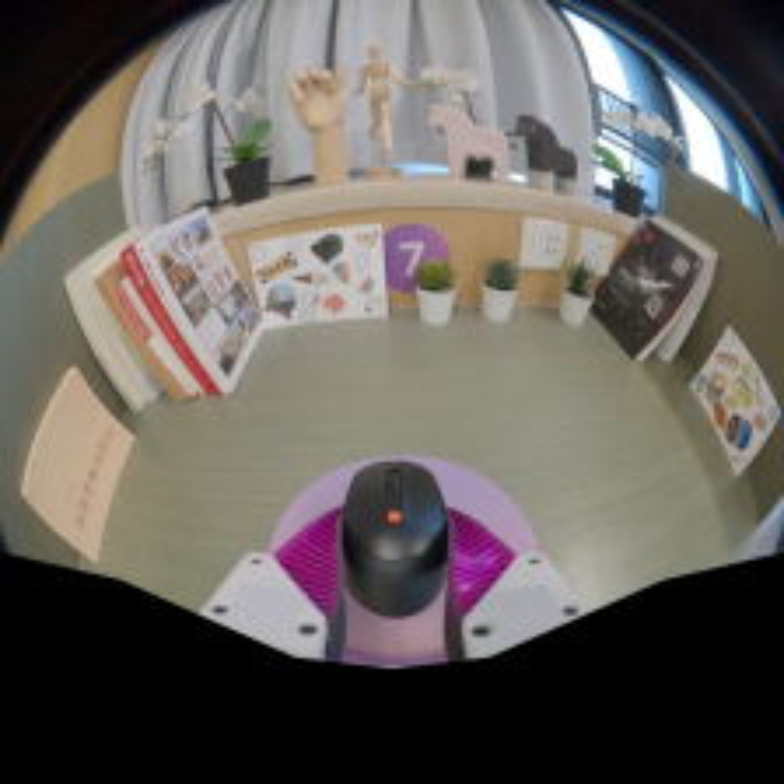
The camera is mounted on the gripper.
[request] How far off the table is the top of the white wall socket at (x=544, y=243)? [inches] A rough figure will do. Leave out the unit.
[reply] 6
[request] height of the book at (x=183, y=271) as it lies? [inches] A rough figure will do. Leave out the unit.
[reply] 9
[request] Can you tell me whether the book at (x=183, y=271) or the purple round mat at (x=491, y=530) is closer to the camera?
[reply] purple round mat
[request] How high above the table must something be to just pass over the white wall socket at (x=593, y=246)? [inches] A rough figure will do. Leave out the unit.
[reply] 6
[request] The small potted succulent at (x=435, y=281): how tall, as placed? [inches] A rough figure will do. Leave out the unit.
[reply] 4
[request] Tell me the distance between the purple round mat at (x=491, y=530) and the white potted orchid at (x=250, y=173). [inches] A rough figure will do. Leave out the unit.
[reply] 23
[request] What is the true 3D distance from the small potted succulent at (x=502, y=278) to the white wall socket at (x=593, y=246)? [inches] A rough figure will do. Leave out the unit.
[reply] 8
